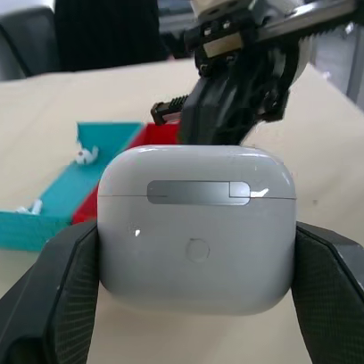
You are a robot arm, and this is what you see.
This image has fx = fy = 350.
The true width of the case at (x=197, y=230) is 52 mm.
